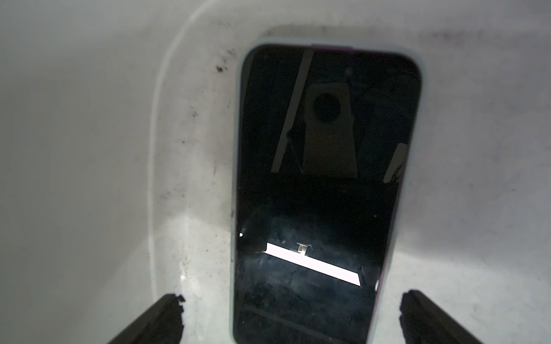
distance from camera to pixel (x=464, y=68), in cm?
I'd estimate 8.8 cm.
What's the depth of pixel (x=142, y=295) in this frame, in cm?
Close to 14.9 cm.
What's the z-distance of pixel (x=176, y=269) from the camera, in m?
0.140 m, roughly.
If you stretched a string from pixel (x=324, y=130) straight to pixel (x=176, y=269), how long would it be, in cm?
Approximately 11.3 cm.
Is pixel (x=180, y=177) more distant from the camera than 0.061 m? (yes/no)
yes
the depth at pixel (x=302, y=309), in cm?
Approximately 12.3 cm.
